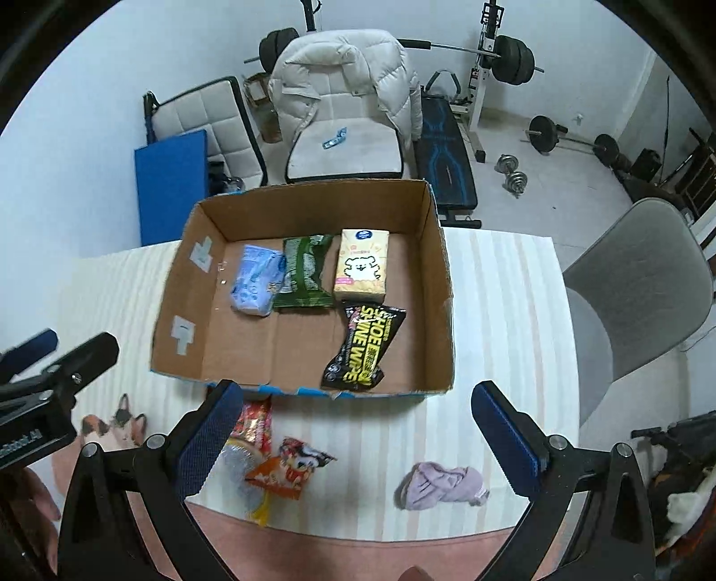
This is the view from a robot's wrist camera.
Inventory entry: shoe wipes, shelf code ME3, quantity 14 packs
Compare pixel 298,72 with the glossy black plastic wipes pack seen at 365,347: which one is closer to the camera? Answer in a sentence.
It's the glossy black plastic wipes pack seen at 365,347.
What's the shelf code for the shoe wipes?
Shelf code ME3
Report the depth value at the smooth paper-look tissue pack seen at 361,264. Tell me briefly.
Depth: 324 mm.
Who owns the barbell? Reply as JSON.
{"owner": null, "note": "can't tell from the photo"}
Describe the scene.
An open cardboard box holding several small packs sits on a striped tablecloth, with snack-like packets and a crumpled cloth in front of it. Black gripper jaws reach in from the bottom of the view. Behind the table are chairs, a weight bench, barbells and dumbbells.
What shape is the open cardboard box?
The cardboard box is rectangular.
